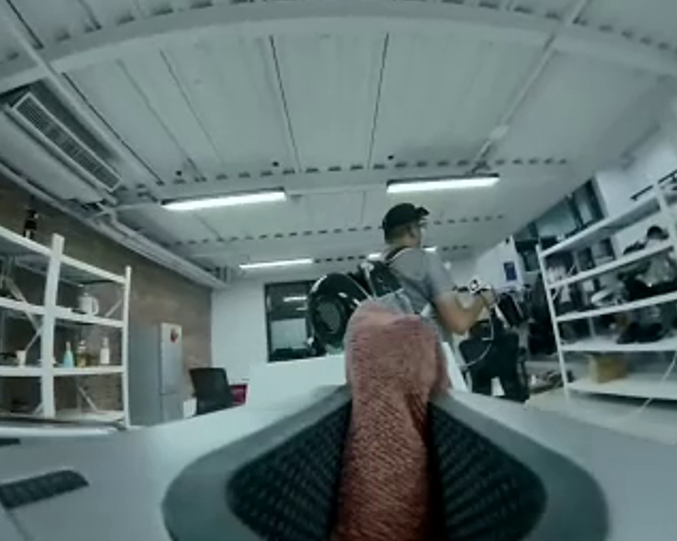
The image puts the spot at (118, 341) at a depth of 3.45 m.
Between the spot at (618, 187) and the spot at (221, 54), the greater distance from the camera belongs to the spot at (618, 187).
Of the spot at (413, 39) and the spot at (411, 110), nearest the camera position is the spot at (413, 39).
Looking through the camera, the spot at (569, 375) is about 3.59 m away.
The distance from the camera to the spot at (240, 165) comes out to 3.17 m.
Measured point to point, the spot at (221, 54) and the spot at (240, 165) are 1.40 m apart.
